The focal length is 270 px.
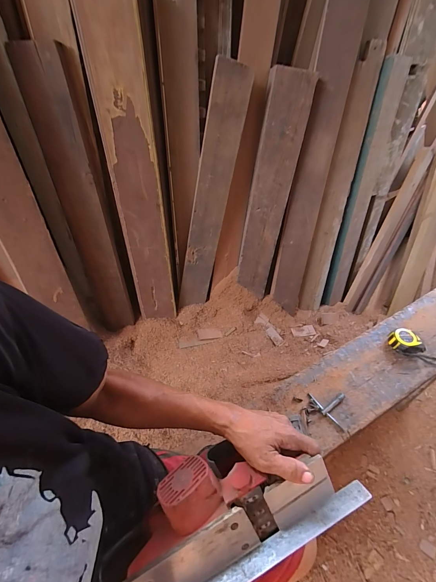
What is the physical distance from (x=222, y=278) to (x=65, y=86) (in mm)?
697

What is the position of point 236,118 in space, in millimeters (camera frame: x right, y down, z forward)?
(52, -482, 779)

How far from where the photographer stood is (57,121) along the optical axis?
0.651 meters

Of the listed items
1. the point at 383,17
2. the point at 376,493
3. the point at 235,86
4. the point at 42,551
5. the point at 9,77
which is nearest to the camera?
the point at 42,551

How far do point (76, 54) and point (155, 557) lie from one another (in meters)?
0.878

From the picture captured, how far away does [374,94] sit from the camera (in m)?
0.898

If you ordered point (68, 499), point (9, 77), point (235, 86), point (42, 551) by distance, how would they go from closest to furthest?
1. point (42, 551)
2. point (68, 499)
3. point (9, 77)
4. point (235, 86)

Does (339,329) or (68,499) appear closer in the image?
(68,499)

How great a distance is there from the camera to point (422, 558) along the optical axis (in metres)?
0.816

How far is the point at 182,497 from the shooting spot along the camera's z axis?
304mm

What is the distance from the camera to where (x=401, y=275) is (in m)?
1.368

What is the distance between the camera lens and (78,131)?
66.0 cm

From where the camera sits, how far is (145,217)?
2.564ft

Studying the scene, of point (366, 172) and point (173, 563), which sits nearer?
point (173, 563)

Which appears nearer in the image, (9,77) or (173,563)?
(173,563)

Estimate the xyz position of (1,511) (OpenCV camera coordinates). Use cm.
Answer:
(-17.8, 18.2, 20.7)

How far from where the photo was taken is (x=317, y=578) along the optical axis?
80.9cm

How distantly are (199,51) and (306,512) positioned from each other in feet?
3.211

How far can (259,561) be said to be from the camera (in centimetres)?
31.0

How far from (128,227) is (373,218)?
99.5cm

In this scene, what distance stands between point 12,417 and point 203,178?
2.566 ft

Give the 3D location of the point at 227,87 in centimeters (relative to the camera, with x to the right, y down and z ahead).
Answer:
(2.6, -53.0, 73.1)

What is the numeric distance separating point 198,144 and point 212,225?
241 mm
